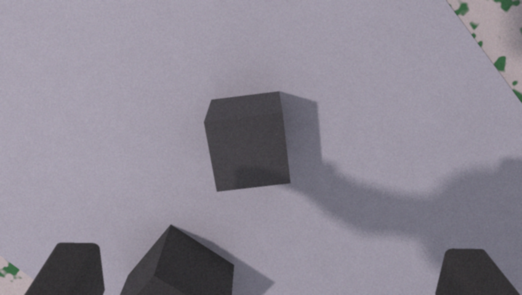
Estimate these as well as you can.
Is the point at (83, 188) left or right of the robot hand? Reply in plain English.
To center on the point at (83, 188), the arm must translate left.
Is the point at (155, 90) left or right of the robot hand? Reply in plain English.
To center on the point at (155, 90), the arm must translate left.
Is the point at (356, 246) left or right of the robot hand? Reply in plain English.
To center on the point at (356, 246), the arm must translate right.
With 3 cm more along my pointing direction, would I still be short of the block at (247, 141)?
yes
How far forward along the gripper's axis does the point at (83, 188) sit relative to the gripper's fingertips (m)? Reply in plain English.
Only counting the approach direction, the point at (83, 188) is forward of the fingertip plane by 0.094 m.
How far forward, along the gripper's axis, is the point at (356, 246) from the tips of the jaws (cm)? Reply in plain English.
The approach-axis offset between the TCP and the point at (356, 246) is 9.1 cm.
